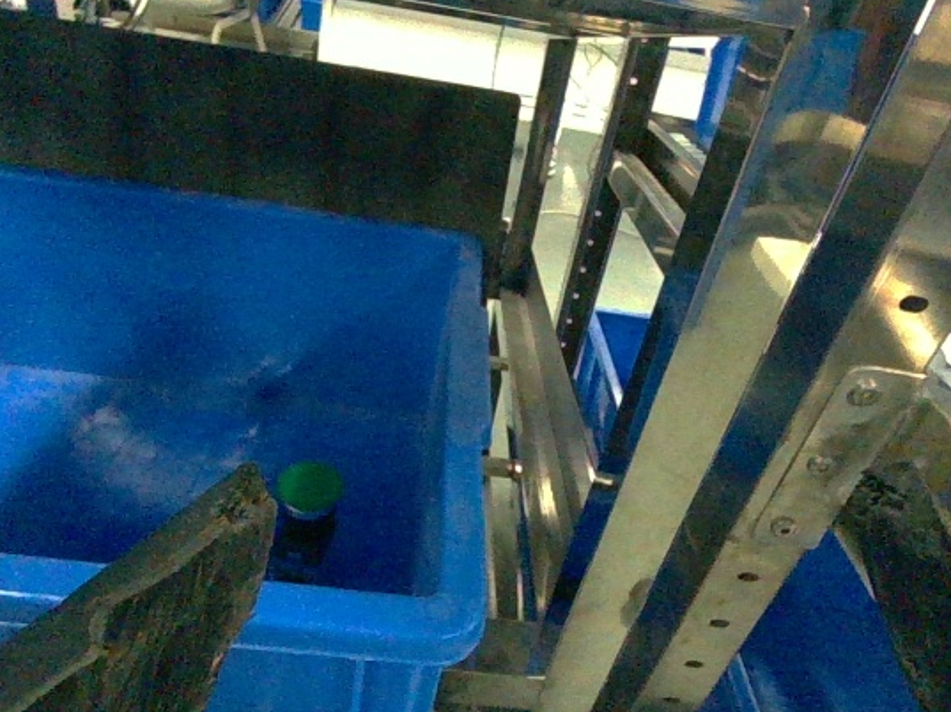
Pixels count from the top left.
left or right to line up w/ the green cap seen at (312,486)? Hmm, left.
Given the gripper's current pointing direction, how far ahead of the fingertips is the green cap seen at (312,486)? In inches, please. About 9 inches, forward only.
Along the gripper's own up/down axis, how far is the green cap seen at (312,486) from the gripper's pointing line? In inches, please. Just 9 inches down.
